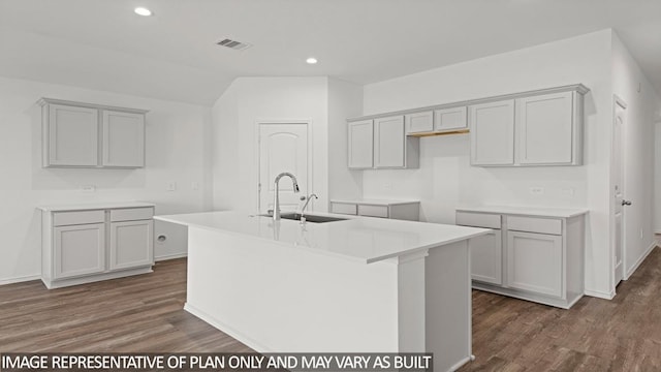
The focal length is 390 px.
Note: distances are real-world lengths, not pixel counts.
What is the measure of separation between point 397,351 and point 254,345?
1.24 m

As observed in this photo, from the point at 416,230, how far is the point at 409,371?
84cm

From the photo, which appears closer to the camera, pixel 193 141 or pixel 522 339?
pixel 522 339

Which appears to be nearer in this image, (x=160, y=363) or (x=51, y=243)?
(x=160, y=363)

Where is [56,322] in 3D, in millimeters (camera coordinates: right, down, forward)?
(-2270, 1133, 3207)

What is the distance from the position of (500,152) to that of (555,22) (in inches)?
51.8

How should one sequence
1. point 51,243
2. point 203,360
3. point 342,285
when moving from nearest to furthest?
point 342,285 < point 203,360 < point 51,243

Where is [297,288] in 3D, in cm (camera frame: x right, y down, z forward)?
(-20, 64, 242)

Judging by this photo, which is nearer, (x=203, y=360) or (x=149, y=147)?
(x=203, y=360)

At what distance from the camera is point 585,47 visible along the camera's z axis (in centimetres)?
391

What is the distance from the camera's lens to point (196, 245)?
3381mm

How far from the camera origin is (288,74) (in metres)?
5.37

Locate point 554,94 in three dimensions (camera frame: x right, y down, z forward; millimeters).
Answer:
(2189, -895, 3793)

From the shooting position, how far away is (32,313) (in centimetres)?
342

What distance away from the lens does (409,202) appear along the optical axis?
5.21 meters

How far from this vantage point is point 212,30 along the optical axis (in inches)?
150

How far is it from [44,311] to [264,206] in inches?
107

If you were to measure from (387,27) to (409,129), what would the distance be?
157 centimetres

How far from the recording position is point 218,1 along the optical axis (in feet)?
10.5

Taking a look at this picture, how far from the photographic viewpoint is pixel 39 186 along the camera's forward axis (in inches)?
179

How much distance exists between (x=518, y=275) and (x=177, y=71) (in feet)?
15.5

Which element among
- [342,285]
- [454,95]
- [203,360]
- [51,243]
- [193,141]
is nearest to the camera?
[342,285]

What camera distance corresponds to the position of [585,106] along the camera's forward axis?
3.92 meters
